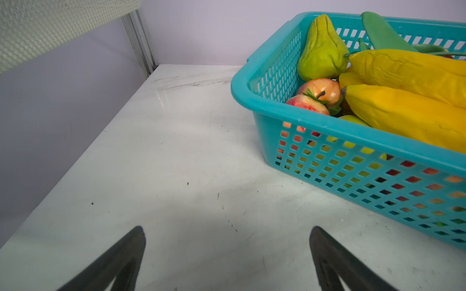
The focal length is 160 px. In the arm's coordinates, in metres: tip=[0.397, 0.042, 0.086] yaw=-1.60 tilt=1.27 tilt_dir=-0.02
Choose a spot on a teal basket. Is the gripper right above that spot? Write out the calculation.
Teal basket: pixel (400, 176)
Where the gripper would land: (231, 267)
Offset right in the picture ≈ 0.121 m
Offset up in the picture ≈ 0.034 m
Picture right, in the arm's axes = (cos(yaw), sin(yaw)) = (cos(-1.60), sin(-1.60)) = (-0.029, -1.000)
Picture up, in the arm's axes = (-sin(yaw), cos(yaw)) = (1.000, -0.029)
Move = offset right × picture right + offset up × picture up = 0.121 × (-0.029, -1.000) + 0.034 × (1.000, -0.029) = (0.030, -0.122) m
New position = tip + move = (0.397, 0.042) + (0.030, -0.122) = (0.427, -0.080) m
Distance to move = √(0.030² + (-0.122)²) = 0.126 m
Lined up (within 0.02 m)? 0.126 ≥ 0.02, so no
